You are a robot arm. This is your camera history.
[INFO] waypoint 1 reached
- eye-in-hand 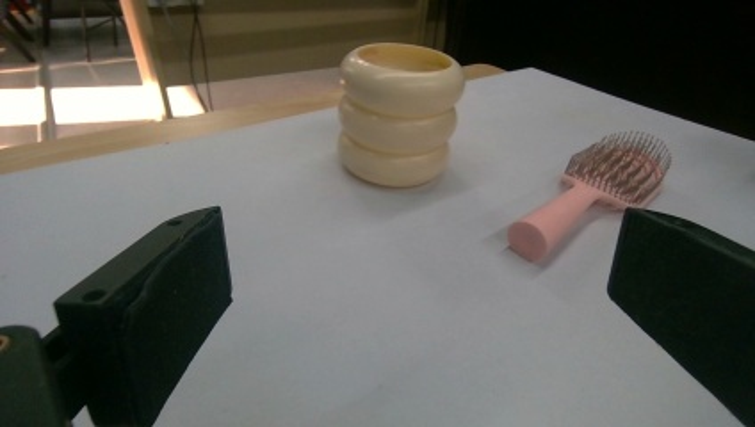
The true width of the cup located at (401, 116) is four inches.
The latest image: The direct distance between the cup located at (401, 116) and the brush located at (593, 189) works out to seven inches.
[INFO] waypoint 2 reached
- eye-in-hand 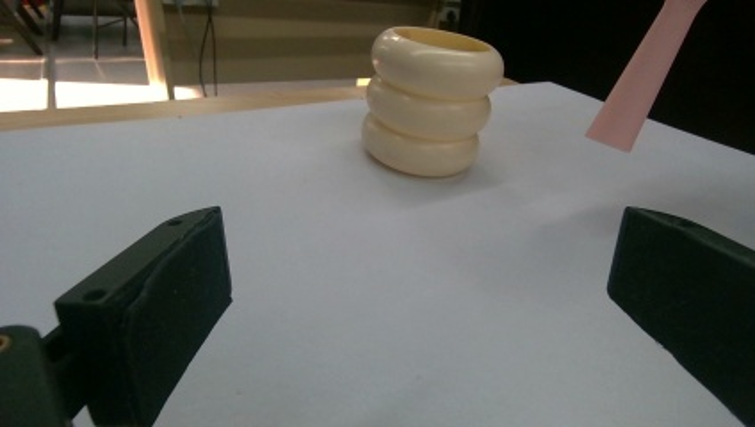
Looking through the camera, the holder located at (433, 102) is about eleven inches away.
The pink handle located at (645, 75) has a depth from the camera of nine inches.
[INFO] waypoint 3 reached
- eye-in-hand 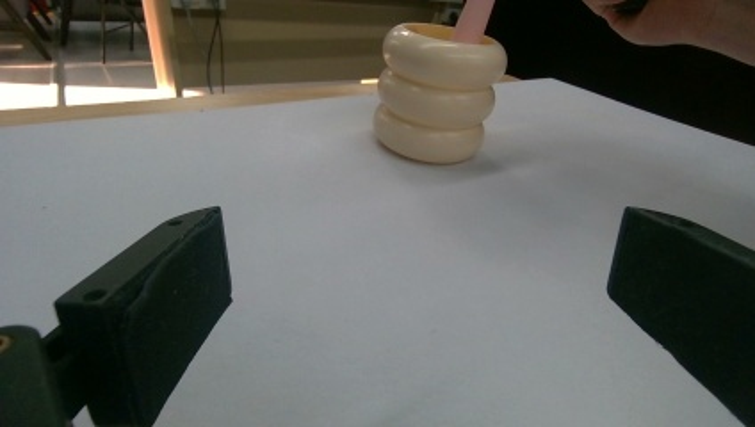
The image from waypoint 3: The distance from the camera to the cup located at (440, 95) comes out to twelve inches.
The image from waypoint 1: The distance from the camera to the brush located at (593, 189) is thirteen inches.
